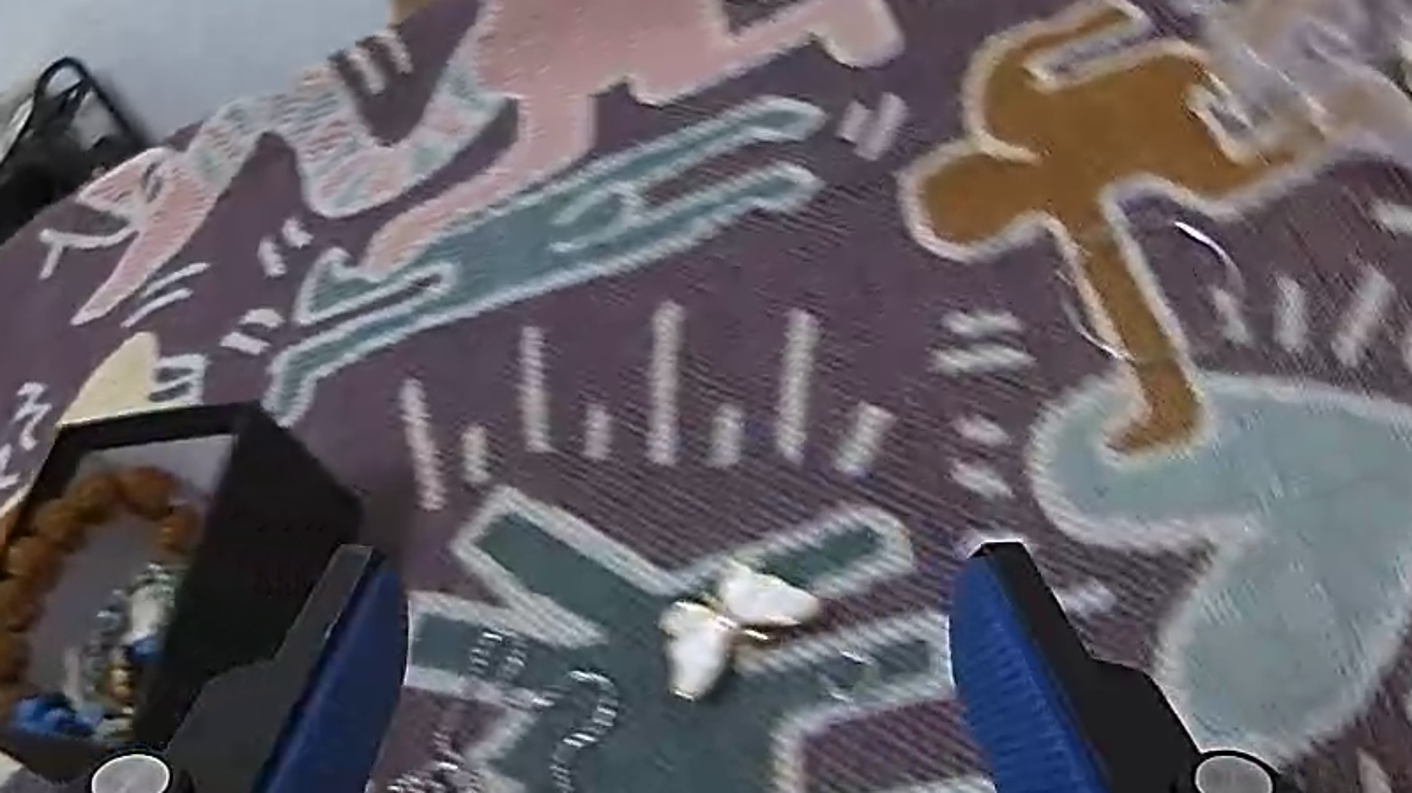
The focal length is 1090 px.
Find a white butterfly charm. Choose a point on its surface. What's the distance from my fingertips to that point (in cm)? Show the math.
Where the fingertips would meet: pixel (682, 590), depth ≈ 12.9 cm
White butterfly charm: pixel (748, 608), depth ≈ 26.2 cm
Forward = object depth - fingertip depth = 26.2 - 12.9 = 13.3 cm
Right of the fingertips ≈ 1.8 cm
Down from the fingertips ≈ 4.2 cm
Straight-line distance = √(forward² + right² + down²) = √(13.3² + 1.8² + 4.2²) = 14.1 cm
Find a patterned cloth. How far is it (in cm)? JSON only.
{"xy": [836, 226], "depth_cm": 34.9}
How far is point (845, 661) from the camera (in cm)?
24.6
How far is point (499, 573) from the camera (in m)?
0.30
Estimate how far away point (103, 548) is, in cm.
32.2
